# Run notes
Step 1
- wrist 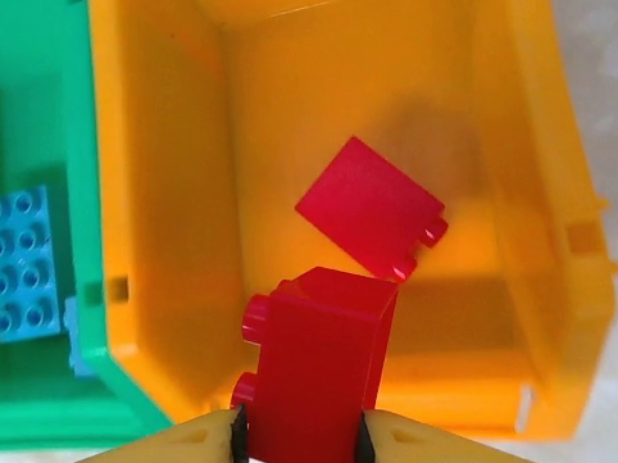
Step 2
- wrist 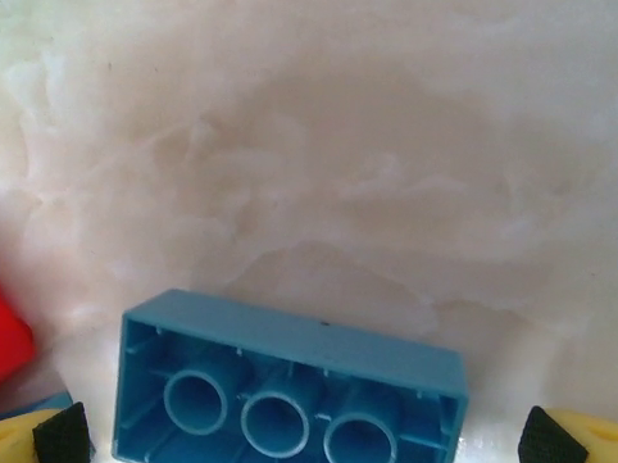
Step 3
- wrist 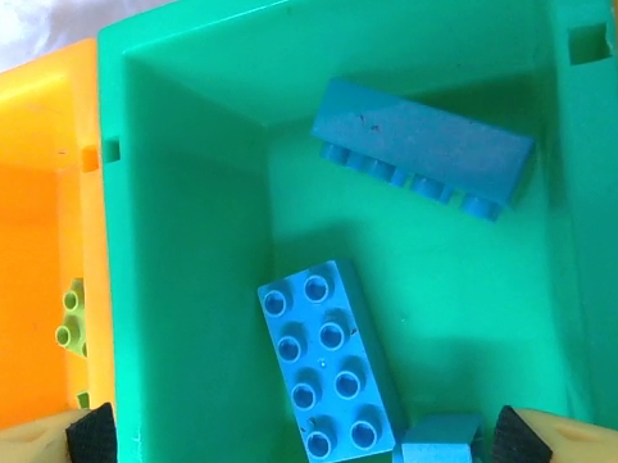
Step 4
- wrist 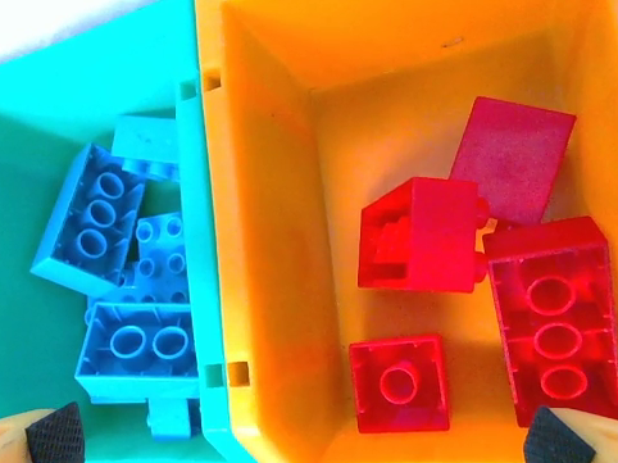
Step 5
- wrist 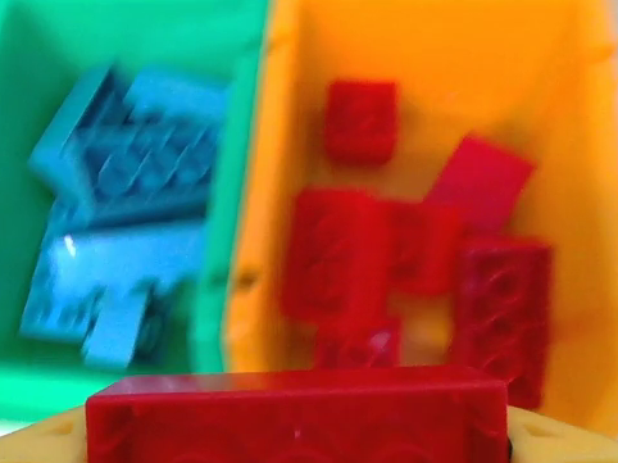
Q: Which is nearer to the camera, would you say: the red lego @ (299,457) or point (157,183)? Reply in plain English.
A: Depth-wise, of the red lego @ (299,457) and point (157,183), the nearer is the red lego @ (299,457).
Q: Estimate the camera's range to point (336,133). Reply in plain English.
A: The camera's distance to point (336,133) comes out to 23.2 cm.
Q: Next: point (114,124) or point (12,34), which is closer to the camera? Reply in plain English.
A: Comparing point (114,124) and point (12,34), the smaller distance from the camera belongs to point (12,34).
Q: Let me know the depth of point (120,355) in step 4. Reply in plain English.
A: Point (120,355) in step 4 appears at a camera distance of 18.3 cm.
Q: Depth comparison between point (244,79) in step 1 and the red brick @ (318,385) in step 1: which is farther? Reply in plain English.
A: Between point (244,79) in step 1 and the red brick @ (318,385) in step 1, the greater distance from the camera belongs to point (244,79) in step 1.
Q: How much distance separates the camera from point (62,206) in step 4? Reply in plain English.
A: The depth of point (62,206) in step 4 is 21.8 cm.
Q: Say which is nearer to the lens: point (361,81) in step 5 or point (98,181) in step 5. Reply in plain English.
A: Between point (98,181) in step 5 and point (361,81) in step 5, the nearer to the camera turns out to be point (98,181) in step 5.
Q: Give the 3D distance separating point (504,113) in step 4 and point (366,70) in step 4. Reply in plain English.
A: A straight line from point (504,113) in step 4 to point (366,70) in step 4 would be 6.6 cm long.
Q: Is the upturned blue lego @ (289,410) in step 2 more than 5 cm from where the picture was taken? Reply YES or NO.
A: YES
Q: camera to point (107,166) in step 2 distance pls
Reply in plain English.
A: Point (107,166) in step 2 lies at roughly 11.7 cm from the camera.
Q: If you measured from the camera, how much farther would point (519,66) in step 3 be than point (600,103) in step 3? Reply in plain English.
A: With point (600,103) in step 3 set to zero depth, point (519,66) in step 3 sits at 6.5 cm.
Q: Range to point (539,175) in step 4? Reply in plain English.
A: As far as I can tell, point (539,175) in step 4 is 16.1 cm from the camera.
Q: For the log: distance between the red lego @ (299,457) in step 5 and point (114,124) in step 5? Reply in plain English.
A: The estimated distance from point (114,124) in step 5 to the red lego @ (299,457) in step 5 is 21.2 cm.
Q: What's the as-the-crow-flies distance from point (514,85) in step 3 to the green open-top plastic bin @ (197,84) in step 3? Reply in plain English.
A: A straight line from point (514,85) in step 3 to the green open-top plastic bin @ (197,84) in step 3 would be 10.3 cm long.
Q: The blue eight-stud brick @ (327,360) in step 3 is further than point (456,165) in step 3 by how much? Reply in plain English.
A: With point (456,165) in step 3 set to zero depth, the blue eight-stud brick @ (327,360) in step 3 sits at 2.3 cm.
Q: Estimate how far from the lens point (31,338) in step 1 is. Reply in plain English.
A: Point (31,338) in step 1 lies at roughly 22.7 cm from the camera.
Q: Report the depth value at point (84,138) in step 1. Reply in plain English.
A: Looking through the camera, point (84,138) in step 1 is about 14.1 cm away.
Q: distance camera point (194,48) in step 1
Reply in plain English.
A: Along the camera's viewing axis, point (194,48) in step 1 is 18.9 cm out.
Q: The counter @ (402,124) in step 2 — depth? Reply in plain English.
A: The camera's distance to the counter @ (402,124) in step 2 comes out to 10.1 cm.
